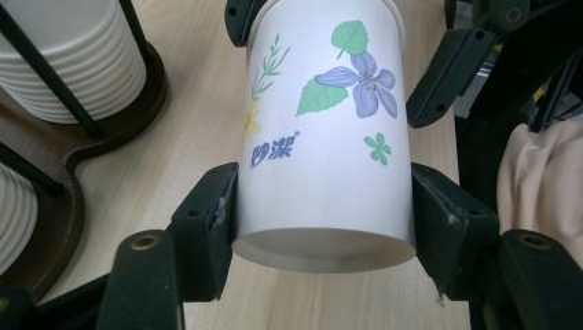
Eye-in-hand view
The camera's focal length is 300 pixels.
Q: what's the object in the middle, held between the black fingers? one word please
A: cup
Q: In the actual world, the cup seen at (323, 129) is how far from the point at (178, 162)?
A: My estimate is 0.140 meters.
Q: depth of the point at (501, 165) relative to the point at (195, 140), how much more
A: Roughly 0.087 meters.
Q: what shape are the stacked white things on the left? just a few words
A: round with stacked rims
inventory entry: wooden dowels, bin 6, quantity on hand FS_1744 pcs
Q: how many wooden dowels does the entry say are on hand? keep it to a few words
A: FS_1744 pcs
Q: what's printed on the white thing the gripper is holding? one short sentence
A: it has a purple flower, green leaves and some blue chinese characters on it.
